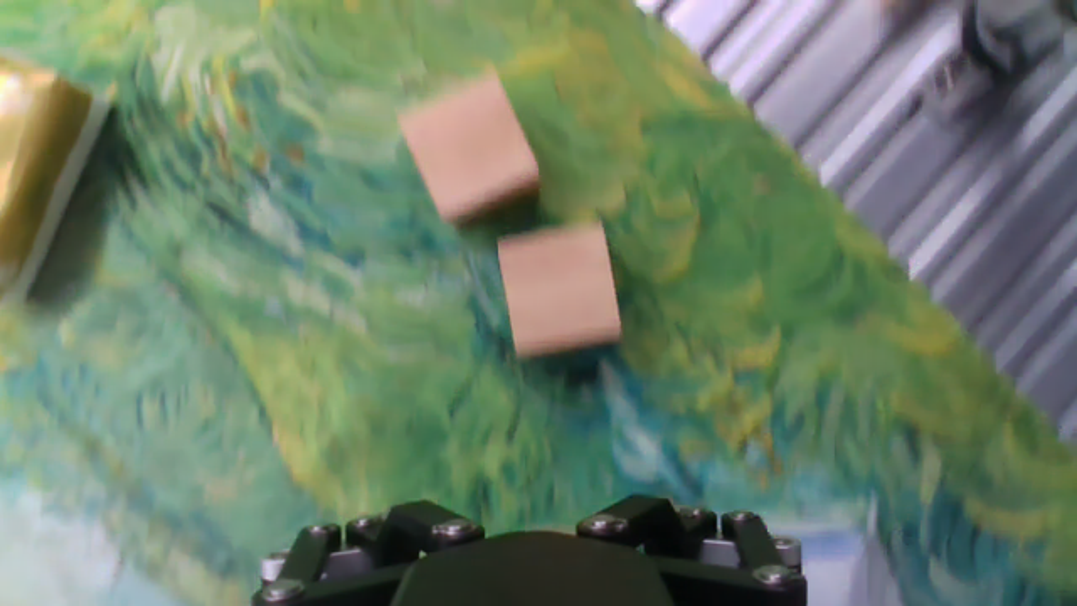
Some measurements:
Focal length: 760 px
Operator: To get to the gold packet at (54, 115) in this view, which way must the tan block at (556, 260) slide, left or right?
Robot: left
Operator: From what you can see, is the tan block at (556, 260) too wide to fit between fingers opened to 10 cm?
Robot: no
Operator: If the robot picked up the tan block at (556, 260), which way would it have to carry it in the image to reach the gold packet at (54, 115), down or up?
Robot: up
